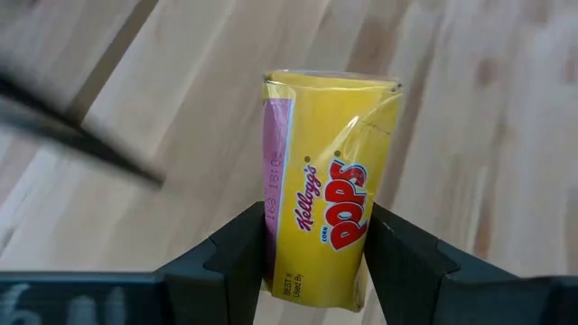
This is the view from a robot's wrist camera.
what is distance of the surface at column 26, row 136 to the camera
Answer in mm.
Roughly 244 millimetres.
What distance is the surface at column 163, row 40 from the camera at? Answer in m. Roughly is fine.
0.28 metres or so.
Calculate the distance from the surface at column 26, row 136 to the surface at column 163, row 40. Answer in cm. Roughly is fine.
It's about 14 centimetres.
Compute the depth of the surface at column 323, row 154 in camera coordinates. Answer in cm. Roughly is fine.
It's about 8 centimetres away.
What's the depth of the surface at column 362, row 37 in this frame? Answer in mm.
It's about 318 millimetres away.
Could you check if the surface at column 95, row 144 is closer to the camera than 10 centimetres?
no
